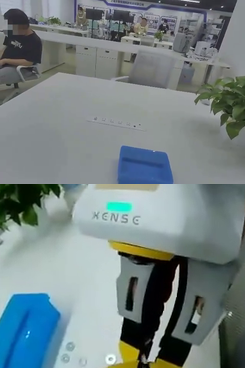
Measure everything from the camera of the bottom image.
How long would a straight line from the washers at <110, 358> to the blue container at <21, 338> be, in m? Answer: roughly 0.208 m
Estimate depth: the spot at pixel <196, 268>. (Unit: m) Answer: roughly 0.099 m
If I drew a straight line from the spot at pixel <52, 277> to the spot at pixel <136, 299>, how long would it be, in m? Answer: roughly 0.360 m
